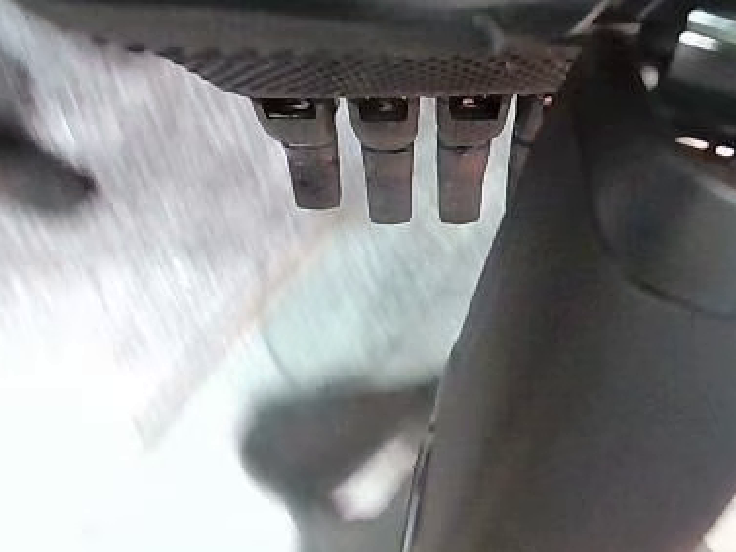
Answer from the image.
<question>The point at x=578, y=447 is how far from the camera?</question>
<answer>about 7 centimetres</answer>
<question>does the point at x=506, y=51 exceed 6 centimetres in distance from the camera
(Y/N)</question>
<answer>Y</answer>
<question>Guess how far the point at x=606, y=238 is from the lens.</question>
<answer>about 6 centimetres</answer>
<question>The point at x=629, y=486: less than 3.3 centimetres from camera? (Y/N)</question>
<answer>N</answer>
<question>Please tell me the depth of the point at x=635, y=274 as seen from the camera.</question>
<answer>about 6 centimetres</answer>
